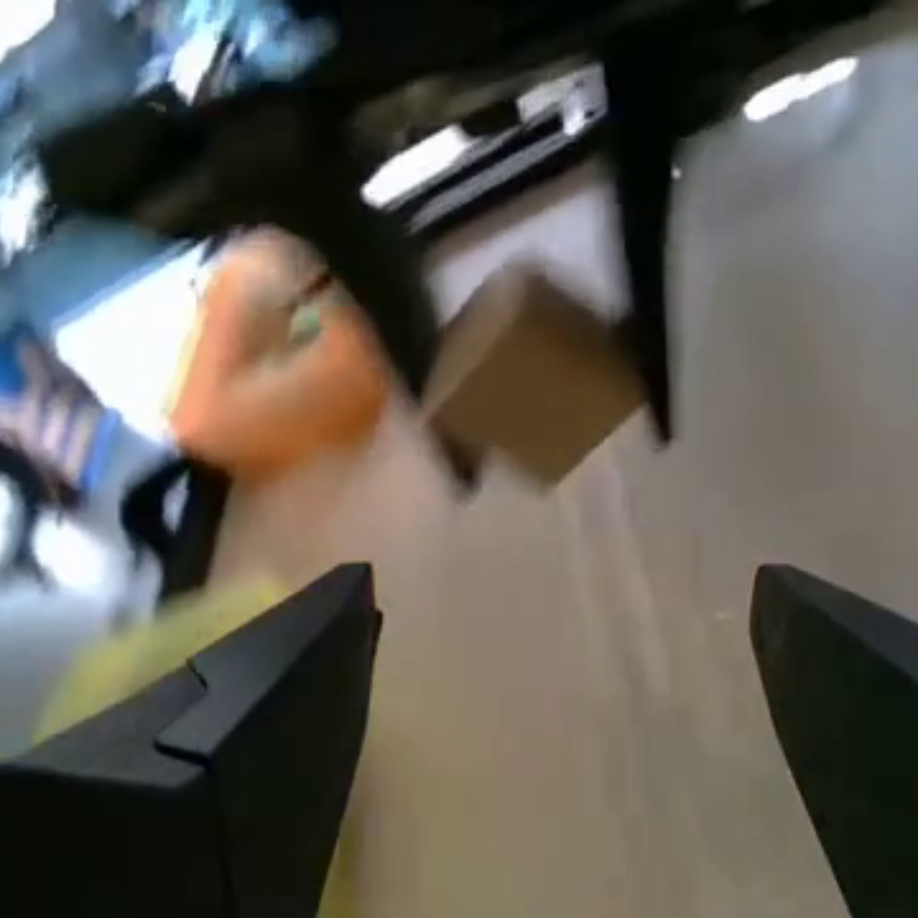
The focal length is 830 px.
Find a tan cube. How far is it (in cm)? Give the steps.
Location: (531, 383)
Edge pixels: (453, 320), (600, 439)
Size in the image = sqrt((600 - 453)**2 + (439 - 320)**2) = 189 px
Real size ~ 3.9 cm
Depth = focal length * real size / size in the image = 830 * 3.9 / 189 = 17.1 cm
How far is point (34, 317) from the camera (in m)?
2.822
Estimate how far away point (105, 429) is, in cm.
284.7
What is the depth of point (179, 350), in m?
0.545
